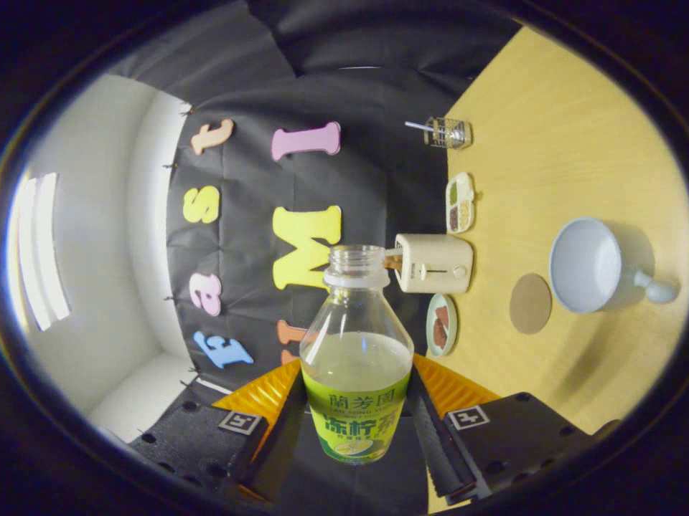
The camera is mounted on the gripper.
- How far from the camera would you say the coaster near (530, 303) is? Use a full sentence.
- The distance from the camera to the coaster near (530, 303) is 0.267 metres.
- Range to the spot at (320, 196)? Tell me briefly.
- The depth of the spot at (320, 196) is 0.774 metres.
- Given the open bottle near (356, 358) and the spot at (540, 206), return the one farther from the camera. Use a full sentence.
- Out of the open bottle near (356, 358) and the spot at (540, 206), the one further from the camera is the spot at (540, 206).
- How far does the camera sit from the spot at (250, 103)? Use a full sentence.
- The estimated depth of the spot at (250, 103) from the camera is 0.747 metres.
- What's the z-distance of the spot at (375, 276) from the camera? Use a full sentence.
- The image puts the spot at (375, 276) at a depth of 0.106 metres.
